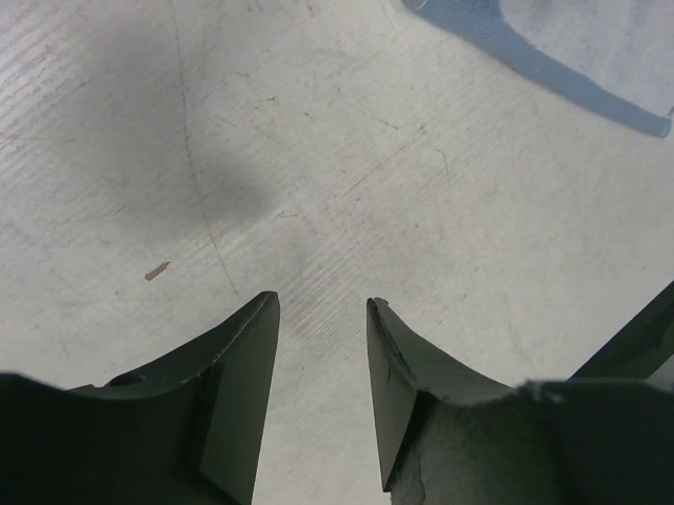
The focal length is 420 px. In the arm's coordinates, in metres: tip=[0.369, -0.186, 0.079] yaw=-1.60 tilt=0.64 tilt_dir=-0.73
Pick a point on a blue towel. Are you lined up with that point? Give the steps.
Blue towel: at (602, 53)
Spot straight below the gripper: (270, 245)
Error right in the image ≈ 0.208 m
Error up in the image ≈ 0.090 m
Image right, in the arm's axes = (cos(yaw), sin(yaw)) = (cos(-1.60), sin(-1.60)) = (-0.029, -1.000)
Image up, in the arm's axes = (-sin(yaw), cos(yaw)) = (1.000, -0.029)
Move = error right * image right + error up * image up = 0.208 * (-0.029, -1.000) + 0.090 * (1.000, -0.029) = (0.084, -0.211) m
Goal = tip + move = (0.369, -0.186) + (0.084, -0.211) = (0.453, -0.397) m
Distance to move = sqrt(0.084^2 + (-0.211)^2) = 0.227 m
Lined up (within 0.02 m)? 0.227 >= 0.02, so no
